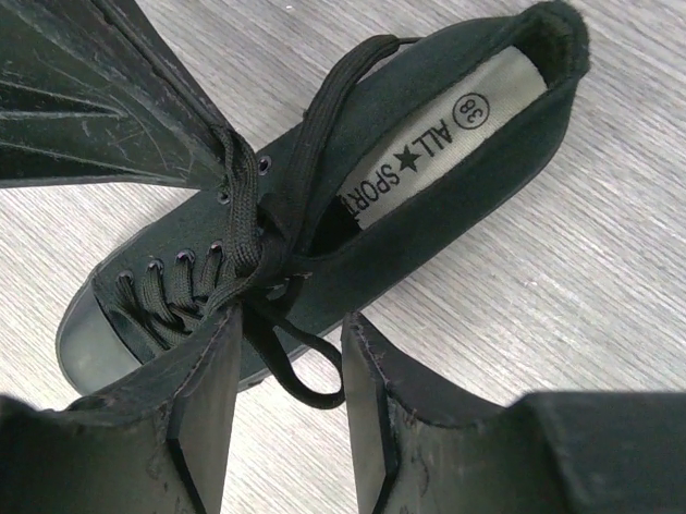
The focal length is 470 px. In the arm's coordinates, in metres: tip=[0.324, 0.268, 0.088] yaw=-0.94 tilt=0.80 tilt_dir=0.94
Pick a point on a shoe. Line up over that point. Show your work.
Shoe: at (419, 144)
Going straight down, the gripper lands at: (309, 301)
Gap right in the image ≈ 0.037 m
Gap up in the image ≈ 0.054 m
Image right, in the arm's axes = (cos(yaw), sin(yaw)) = (cos(-0.94), sin(-0.94)) = (0.590, -0.808)
Image up, in the arm's axes = (-sin(yaw), cos(yaw)) = (0.808, 0.590)
Move = gap right × image right + gap up × image up = 0.037 × (0.590, -0.808) + 0.054 × (0.808, 0.590) = (0.065, 0.002) m
Goal = tip + move = (0.324, 0.268) + (0.065, 0.002) = (0.389, 0.270) m
Distance to move = √(0.065² + 0.002²) = 0.065 m
Lined up already (within 0.02 m)? 0.065 ≥ 0.02, so no
